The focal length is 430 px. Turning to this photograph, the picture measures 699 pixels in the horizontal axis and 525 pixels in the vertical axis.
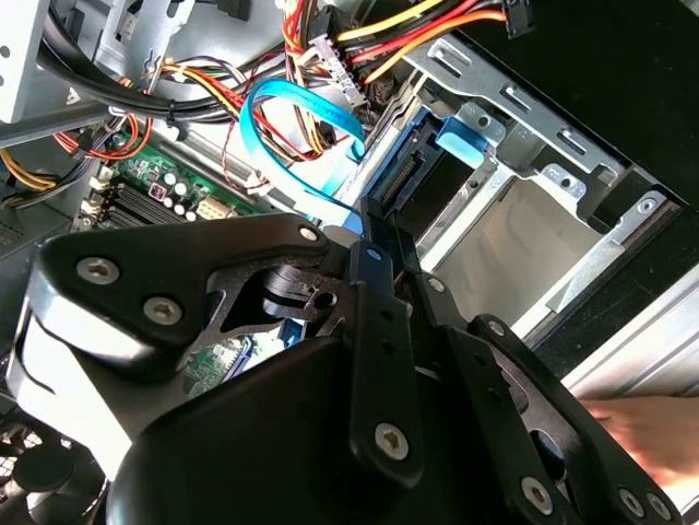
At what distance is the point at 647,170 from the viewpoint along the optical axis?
0.126 meters

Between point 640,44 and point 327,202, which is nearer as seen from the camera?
point 640,44

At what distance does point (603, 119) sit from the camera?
121 mm

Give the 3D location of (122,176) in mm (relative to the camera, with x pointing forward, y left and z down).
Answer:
(307, 161, -60)

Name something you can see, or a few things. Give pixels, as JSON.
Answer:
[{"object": "blue data cable", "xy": [328, 109]}]

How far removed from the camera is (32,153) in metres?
0.316

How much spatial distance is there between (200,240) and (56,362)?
0.035 metres

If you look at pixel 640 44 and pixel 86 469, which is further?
pixel 86 469

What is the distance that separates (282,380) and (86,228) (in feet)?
1.049

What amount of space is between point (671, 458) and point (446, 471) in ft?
1.225

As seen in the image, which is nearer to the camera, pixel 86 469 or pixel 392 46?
pixel 392 46

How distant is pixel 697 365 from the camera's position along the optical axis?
0.359 metres

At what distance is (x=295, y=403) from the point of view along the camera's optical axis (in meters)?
0.073

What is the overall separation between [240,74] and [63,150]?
0.156 meters

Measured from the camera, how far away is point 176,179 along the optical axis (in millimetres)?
303

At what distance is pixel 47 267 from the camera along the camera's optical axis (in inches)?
2.70

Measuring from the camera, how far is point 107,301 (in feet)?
0.225

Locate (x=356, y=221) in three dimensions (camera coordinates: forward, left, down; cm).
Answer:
(15.1, -0.3, -1.4)
